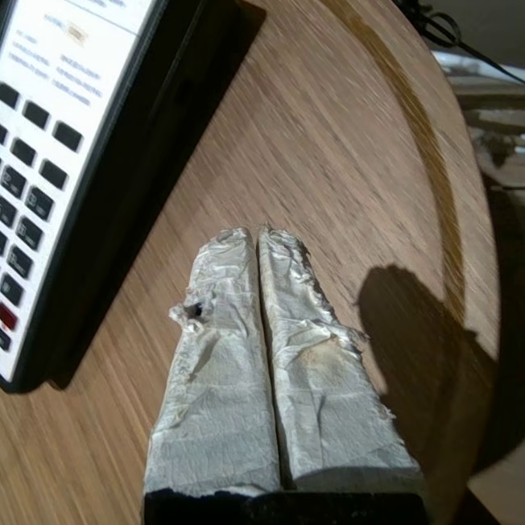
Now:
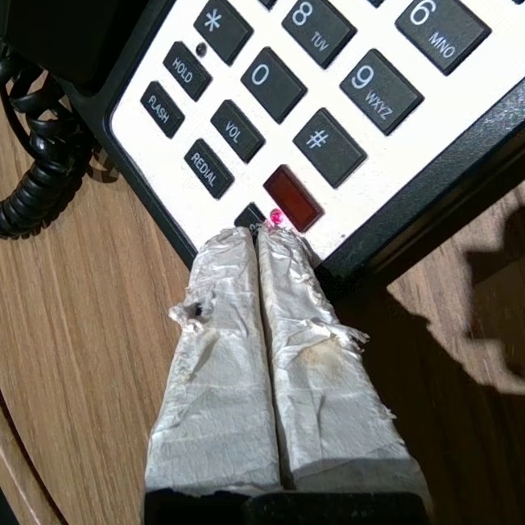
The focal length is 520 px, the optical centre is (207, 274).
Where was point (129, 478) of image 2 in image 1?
[0, 516]
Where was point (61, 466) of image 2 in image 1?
out of view
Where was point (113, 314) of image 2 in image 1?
out of view
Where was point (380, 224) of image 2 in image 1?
[33, 318]
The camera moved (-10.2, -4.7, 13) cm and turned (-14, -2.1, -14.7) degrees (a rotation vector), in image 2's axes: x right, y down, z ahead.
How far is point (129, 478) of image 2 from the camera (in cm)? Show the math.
Same point in image 1: (0, 516)
Lens distortion: small
Without the rotation = (0, 516) rotated by (14, 2.1, 14.7) degrees = (0, 322)
Parallax in y = 322 − 478 = -156 px
Pixels from centre = 322 − 274 = 48 px
Depth = (focal length × move down − pixels from centre × move ahead) / parallax = (520 × (-4.7) − 48 × 13) / (-156) = (-2444 − 624) / (-156) = -3068 / (-156) = 19.7 cm
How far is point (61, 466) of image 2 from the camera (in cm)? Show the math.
Same point in image 1: out of view, so can't triangulate
Estimated depth ≈ 21.8 cm
